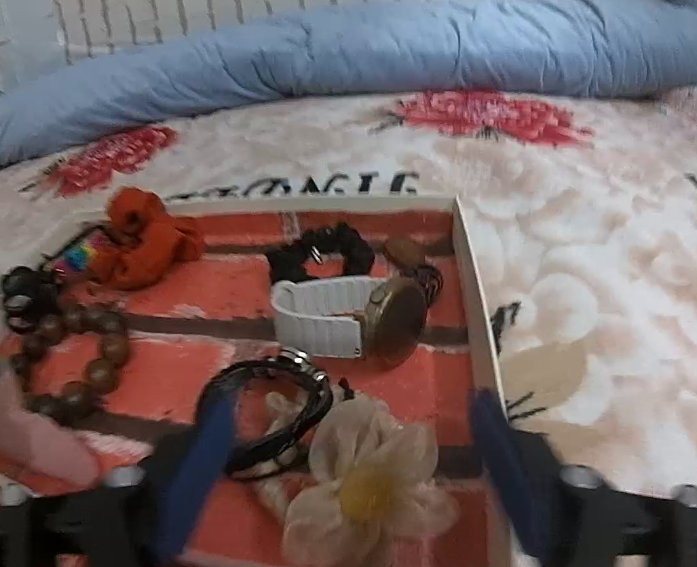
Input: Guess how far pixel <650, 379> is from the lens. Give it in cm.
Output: Its depth is about 17.1 centimetres.
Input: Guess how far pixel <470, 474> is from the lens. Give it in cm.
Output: Its depth is about 15.6 centimetres.
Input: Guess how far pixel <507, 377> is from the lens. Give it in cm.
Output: Its depth is about 19.6 centimetres.
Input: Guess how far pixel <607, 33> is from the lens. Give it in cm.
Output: Its depth is about 53.1 centimetres.
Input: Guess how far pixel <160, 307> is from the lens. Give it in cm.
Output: Its depth is about 25.6 centimetres.
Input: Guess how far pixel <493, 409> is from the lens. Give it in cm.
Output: Its depth is about 10.5 centimetres.
